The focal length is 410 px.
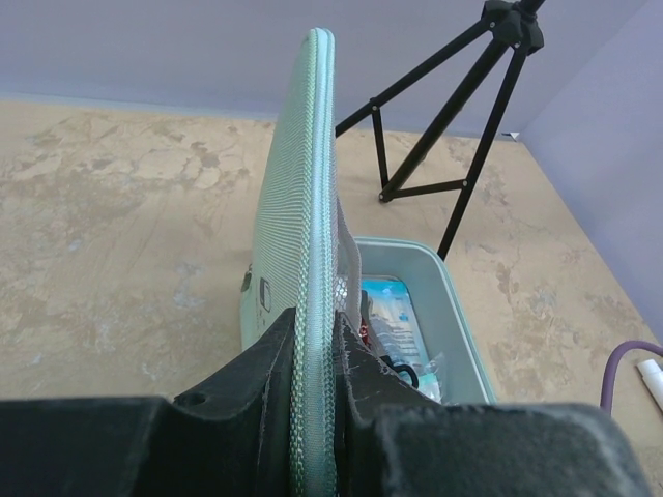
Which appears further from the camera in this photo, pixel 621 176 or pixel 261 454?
pixel 621 176

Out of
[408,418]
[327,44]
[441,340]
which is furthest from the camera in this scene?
[441,340]

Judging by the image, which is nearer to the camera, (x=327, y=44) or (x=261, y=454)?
(x=261, y=454)

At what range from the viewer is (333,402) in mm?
105

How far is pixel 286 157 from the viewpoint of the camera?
0.17 meters

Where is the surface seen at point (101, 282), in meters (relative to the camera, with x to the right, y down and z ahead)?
(-0.235, 0.030, 0.396)

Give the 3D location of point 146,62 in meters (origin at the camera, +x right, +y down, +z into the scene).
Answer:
(-0.246, -0.243, 0.514)

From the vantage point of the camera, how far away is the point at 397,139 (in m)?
0.72

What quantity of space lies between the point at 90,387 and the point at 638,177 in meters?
0.89

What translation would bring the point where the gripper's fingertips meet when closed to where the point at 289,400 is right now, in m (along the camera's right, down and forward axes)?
(-0.004, 0.013, -0.047)

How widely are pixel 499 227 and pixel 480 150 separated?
0.29m

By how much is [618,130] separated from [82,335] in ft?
2.96

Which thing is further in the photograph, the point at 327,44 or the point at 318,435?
the point at 327,44

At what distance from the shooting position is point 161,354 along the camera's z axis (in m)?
0.38

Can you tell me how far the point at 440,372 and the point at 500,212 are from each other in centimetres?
38.9

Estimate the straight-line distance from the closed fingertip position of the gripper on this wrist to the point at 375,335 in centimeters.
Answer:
31.2

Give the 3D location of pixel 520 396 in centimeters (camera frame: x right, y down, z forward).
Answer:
(23.6, 18.7, 51.8)

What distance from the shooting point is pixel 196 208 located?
483 millimetres

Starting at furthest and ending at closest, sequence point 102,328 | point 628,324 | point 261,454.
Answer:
1. point 628,324
2. point 102,328
3. point 261,454

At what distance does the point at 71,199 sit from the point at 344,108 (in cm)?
43.2

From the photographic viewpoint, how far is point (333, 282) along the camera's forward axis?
126mm

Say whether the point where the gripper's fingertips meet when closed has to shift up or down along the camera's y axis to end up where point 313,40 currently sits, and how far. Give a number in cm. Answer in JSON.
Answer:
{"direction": "up", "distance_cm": 12.4}

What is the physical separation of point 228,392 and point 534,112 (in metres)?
0.97

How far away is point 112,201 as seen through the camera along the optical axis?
44.6 centimetres

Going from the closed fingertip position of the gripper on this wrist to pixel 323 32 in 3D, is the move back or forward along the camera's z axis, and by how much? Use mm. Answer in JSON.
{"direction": "forward", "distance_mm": 45}

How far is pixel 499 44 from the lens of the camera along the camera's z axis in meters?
0.39

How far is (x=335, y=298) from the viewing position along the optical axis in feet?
0.41
